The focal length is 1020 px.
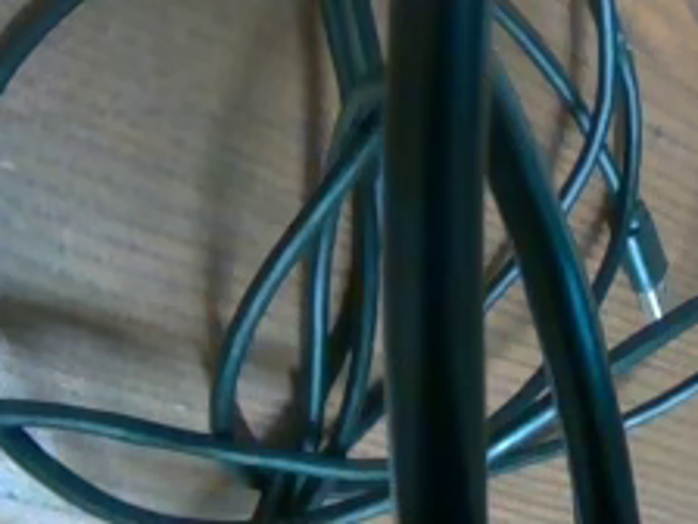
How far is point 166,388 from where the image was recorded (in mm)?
224

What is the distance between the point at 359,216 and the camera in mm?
233

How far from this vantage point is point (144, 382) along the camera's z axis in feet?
0.728

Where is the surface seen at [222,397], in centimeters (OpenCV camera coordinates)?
(-2.4, 2.8, 22.1)

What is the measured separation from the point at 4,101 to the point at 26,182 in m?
0.015

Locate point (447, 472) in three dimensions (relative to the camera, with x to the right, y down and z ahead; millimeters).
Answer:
(6, 13, 64)

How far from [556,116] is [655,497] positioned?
12.0 centimetres

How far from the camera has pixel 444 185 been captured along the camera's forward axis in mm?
61

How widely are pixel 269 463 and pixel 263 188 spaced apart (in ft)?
0.189

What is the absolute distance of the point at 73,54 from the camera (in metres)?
0.205

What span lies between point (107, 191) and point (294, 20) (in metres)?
0.051

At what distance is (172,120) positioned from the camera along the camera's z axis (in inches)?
8.44

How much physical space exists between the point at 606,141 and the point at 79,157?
0.405ft

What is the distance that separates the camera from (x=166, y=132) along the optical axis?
215 millimetres

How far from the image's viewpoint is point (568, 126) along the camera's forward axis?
0.828 ft

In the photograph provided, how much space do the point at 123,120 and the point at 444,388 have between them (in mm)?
159

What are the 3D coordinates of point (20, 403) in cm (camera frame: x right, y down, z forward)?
(-5.8, 2.6, 20.8)

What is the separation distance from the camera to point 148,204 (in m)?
0.215
